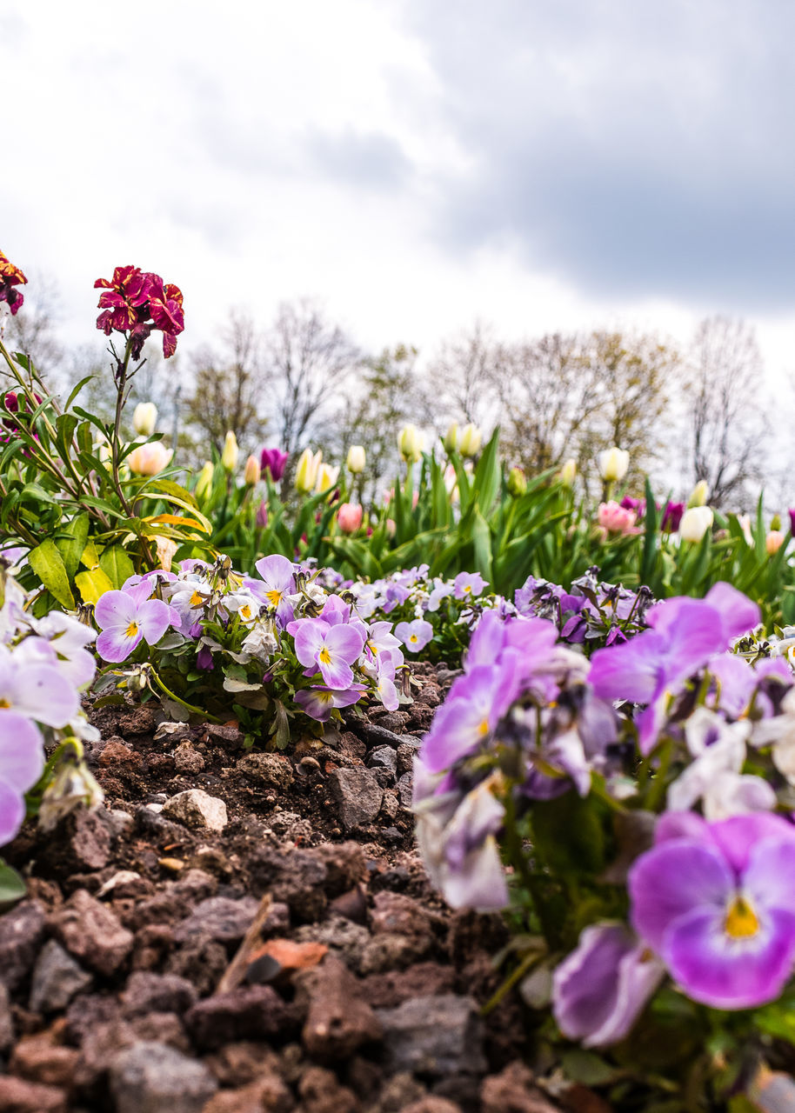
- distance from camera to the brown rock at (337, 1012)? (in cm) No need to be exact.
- Its depth is about 27 cm.
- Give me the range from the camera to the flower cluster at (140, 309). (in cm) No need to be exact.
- The depth is 57 cm.
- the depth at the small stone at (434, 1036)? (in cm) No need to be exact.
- Roughly 27 cm.
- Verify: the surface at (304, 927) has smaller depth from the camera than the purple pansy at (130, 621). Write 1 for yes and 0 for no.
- 1
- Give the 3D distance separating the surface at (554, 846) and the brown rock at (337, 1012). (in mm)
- I'd say 80 mm.
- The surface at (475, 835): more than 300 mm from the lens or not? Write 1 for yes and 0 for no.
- 0
